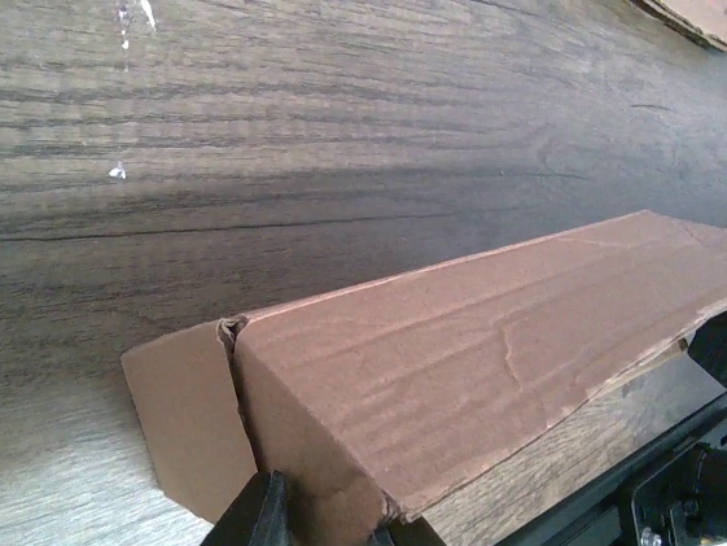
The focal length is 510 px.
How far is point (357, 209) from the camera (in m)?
0.232
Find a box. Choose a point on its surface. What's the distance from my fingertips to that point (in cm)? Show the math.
Where the fingertips would meet: at (320, 500), depth: about 9.5 cm
Box: at (385, 389), depth: about 9.4 cm
Ahead = object depth - fingertip depth = 9.4 - 9.5 = -0.1 cm
Right of the fingertips: about 1.2 cm
Down from the fingertips: about -2.1 cm
Total distance = sqrt(ahead^2 + right^2 + down^2) = sqrt((-0.1)^2 + 1.2^2 + (-2.1)^2) = 2.4 cm
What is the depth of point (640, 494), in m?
0.333
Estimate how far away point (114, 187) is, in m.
0.174
